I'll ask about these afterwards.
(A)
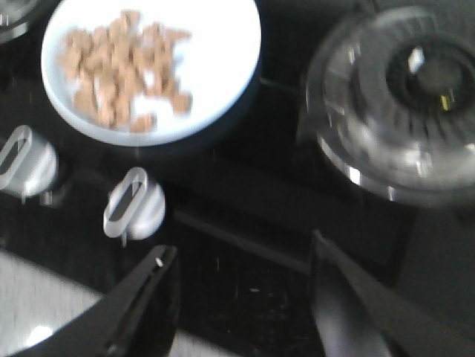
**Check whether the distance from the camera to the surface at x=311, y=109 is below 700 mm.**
Yes.

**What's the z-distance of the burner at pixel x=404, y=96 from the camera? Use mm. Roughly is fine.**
268 mm from the camera.

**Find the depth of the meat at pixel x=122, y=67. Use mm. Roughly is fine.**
Maybe 314 mm.

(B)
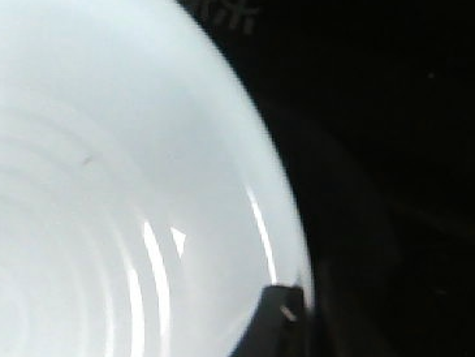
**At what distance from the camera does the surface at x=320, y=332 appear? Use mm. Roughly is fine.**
96 mm, roughly.

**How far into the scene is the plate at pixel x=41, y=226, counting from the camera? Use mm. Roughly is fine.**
Maybe 144 mm.

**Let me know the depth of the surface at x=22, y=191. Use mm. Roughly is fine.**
Roughly 145 mm.

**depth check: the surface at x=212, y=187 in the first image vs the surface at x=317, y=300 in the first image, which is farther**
The surface at x=212, y=187 in the first image is further away.

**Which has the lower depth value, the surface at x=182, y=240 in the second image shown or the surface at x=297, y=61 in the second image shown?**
The closer one is the surface at x=182, y=240 in the second image shown.

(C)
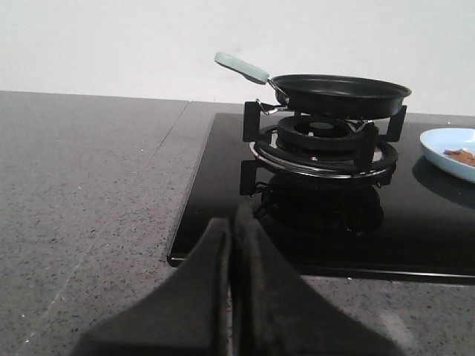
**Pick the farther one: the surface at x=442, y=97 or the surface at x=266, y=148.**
The surface at x=442, y=97.

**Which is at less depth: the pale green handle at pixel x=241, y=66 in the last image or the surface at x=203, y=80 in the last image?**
That's the pale green handle at pixel x=241, y=66 in the last image.

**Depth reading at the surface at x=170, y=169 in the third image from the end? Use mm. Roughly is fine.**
About 294 mm from the camera.

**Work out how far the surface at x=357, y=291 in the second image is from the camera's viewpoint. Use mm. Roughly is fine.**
Looks like 172 mm.

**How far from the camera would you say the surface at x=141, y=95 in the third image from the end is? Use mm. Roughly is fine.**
Roughly 307 mm from the viewpoint.

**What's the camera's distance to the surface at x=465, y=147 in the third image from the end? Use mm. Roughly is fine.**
Approximately 257 mm.

